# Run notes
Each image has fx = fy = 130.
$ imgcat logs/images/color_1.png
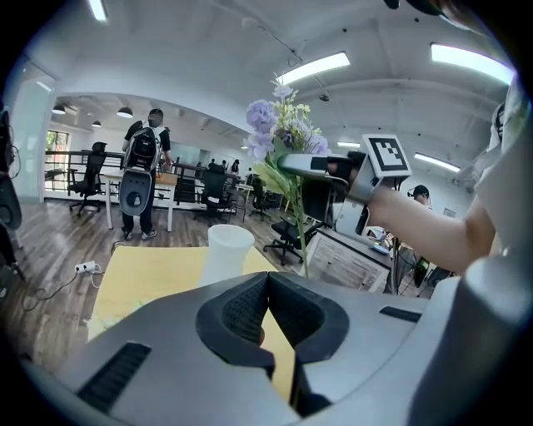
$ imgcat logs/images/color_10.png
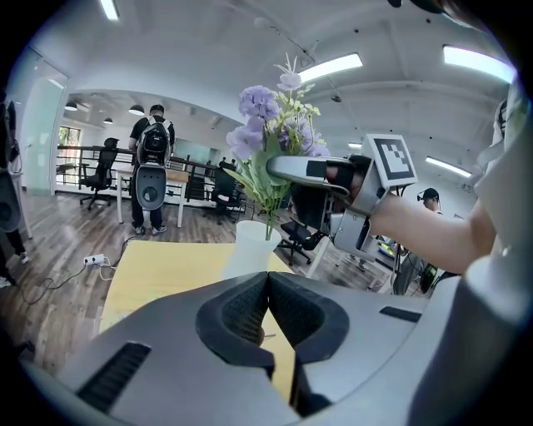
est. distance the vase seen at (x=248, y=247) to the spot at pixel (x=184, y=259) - 36 centimetres
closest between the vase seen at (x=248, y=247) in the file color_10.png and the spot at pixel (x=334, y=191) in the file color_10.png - the spot at pixel (x=334, y=191) in the file color_10.png
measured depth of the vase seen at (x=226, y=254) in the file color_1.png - 19 centimetres
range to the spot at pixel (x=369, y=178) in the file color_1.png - 13 centimetres
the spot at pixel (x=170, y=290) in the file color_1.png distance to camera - 29 centimetres
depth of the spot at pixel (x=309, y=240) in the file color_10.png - 186 centimetres
